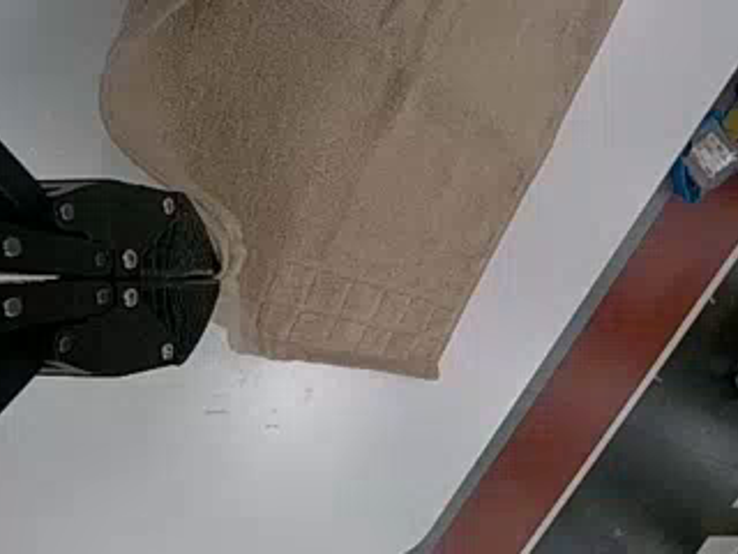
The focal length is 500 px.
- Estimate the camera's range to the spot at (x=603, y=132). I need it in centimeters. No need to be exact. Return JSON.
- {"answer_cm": 44}
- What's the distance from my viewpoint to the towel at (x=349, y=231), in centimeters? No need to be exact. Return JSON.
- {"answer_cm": 34}
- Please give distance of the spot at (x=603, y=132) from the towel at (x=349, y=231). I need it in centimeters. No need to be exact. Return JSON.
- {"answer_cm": 26}
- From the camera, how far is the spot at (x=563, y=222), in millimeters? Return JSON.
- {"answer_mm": 458}
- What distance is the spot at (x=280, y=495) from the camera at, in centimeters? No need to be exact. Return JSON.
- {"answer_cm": 42}
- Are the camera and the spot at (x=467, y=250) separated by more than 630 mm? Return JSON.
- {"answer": false}
